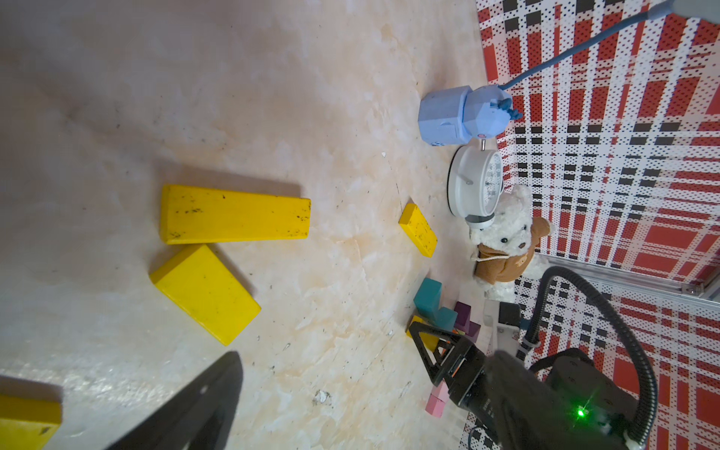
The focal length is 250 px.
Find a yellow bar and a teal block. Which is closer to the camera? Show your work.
Yellow bar: at (203, 214), depth ≈ 14.4 cm
Teal block: at (426, 300), depth ≈ 37.4 cm
Depths: 14.4 < 37.4
Closer: yellow bar
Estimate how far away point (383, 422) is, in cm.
36.6
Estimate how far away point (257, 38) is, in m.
0.165
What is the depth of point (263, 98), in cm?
17.4
